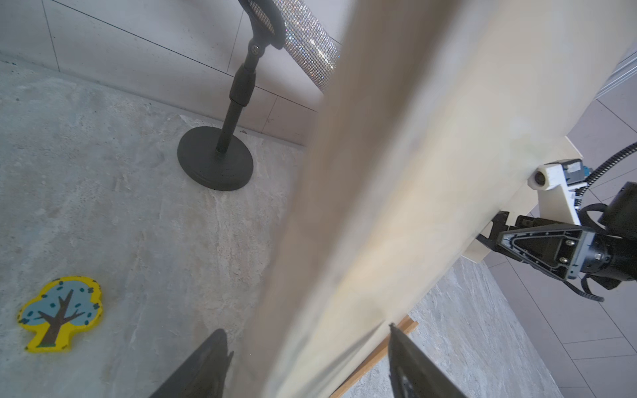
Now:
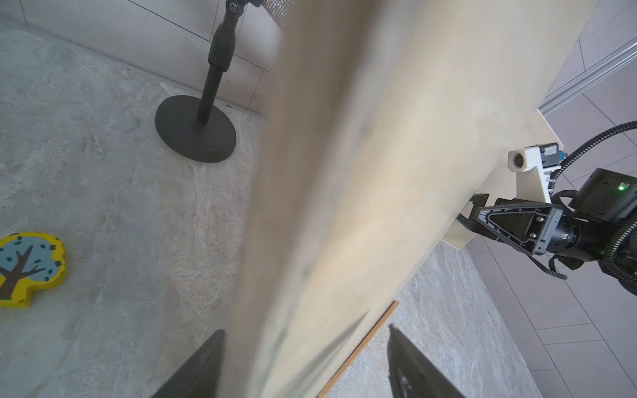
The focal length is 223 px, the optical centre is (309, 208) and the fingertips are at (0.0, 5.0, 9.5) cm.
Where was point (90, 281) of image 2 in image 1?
[124, 320]
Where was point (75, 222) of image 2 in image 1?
[109, 261]
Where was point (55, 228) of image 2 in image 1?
[91, 268]
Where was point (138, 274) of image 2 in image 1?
[168, 310]
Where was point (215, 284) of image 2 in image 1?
[240, 315]
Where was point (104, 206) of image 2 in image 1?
[134, 243]
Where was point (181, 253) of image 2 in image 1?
[207, 286]
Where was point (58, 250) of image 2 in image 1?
[96, 292]
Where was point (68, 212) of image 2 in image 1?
[102, 251]
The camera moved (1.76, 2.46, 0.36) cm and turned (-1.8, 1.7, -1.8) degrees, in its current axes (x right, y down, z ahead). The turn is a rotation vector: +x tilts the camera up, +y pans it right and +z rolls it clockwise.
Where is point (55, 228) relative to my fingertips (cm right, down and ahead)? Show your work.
In image 1: (91, 268)
Lens distortion: small
With the camera's turn undone = (91, 268) rotated by (1.8, -1.7, 1.8) degrees = (78, 255)
Parallax in y = 255 - 228 = 27 px
Pixels from centre = 255 - 208 = 47 px
Depth = (focal length × move down - pixels from centre × move ahead) / parallax = (223 × 2.46 - 47 × 0.36) / 27 = (548.58 - 16.92) / 27 = 531.66 / 27 = 19.7 cm
Right of the camera ≈ -22.5 cm
Down from the camera ≈ 1.5 cm
Offset = (right, down, depth) - fingertips = (-22.5, 1.5, 19.7) - (0.0, 5.0, 9.5) = (-22.5, -3.5, 10.2) cm
Between the fingers? no
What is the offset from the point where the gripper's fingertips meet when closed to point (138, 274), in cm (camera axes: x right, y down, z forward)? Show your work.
In image 1: (168, 310)
Lens distortion: small, but non-square pixels can throw off triangulation
Depth ≈ 22.5 cm
Right of the camera ≈ -17.3 cm
Down from the camera ≈ 6.2 cm
Offset = (right, down, depth) - fingertips = (-17.3, 6.2, 22.5) - (0.0, 5.0, 9.5) = (-17.3, 1.2, 13.0) cm
Between the fingers? no
